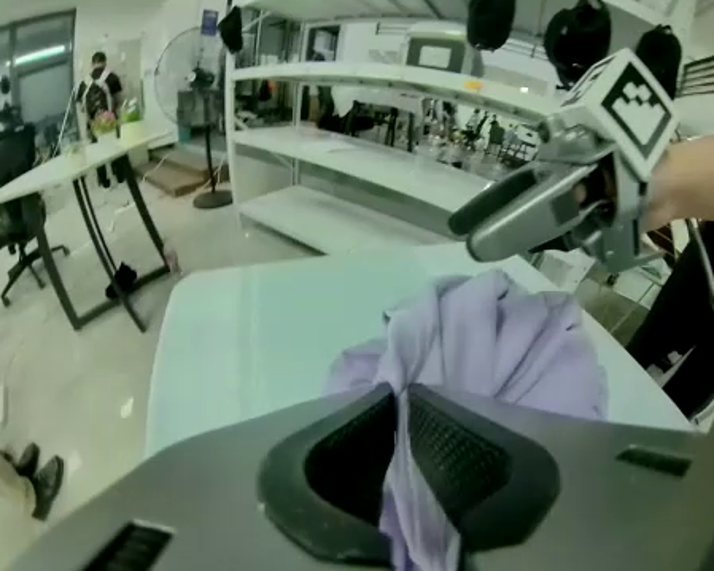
Operator: Based on this photo, what's the distance between pixel (x=182, y=256) and pixel (x=423, y=75)?
(A) 2850mm
(B) 1645mm
Robot: B
Operator: Is the gap between the camera and pixel (x=272, y=384) smaller than 130mm?
(A) No
(B) Yes
Robot: A
Operator: Which is nearer in depth, pixel (x=423, y=75) or pixel (x=549, y=148)?
(A) pixel (x=549, y=148)
(B) pixel (x=423, y=75)
Robot: A
